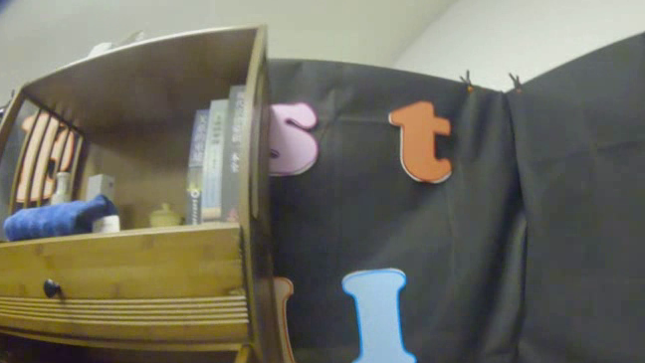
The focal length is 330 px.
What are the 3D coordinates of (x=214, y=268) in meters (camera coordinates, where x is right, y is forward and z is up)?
(-0.118, 0.315, -0.097)

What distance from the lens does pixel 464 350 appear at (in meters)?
0.66

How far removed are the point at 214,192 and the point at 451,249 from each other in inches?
24.08

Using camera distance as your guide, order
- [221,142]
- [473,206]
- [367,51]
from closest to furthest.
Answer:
[221,142]
[473,206]
[367,51]

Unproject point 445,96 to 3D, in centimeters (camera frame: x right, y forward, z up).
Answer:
(37.3, 94.4, 32.6)

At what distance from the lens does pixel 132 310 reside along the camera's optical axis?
0.29 meters

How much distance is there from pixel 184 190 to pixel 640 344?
1101 mm

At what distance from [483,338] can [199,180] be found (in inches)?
32.44

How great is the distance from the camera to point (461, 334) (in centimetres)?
67.4

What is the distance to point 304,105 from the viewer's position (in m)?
0.86

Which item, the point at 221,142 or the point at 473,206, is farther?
the point at 473,206

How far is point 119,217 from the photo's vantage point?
0.63m

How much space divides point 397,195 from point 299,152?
27.5cm

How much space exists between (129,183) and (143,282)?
45.3cm

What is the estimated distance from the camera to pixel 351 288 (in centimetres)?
68.2

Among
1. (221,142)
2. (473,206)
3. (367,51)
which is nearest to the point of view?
(221,142)

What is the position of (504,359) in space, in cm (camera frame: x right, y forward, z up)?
(51.9, 67.0, -56.5)

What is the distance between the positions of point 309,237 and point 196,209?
322 mm

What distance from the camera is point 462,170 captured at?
854 millimetres

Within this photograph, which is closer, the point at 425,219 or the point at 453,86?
the point at 425,219

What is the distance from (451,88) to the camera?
3.163ft

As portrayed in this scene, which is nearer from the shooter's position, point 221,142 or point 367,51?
point 221,142

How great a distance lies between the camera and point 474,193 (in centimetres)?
82.3
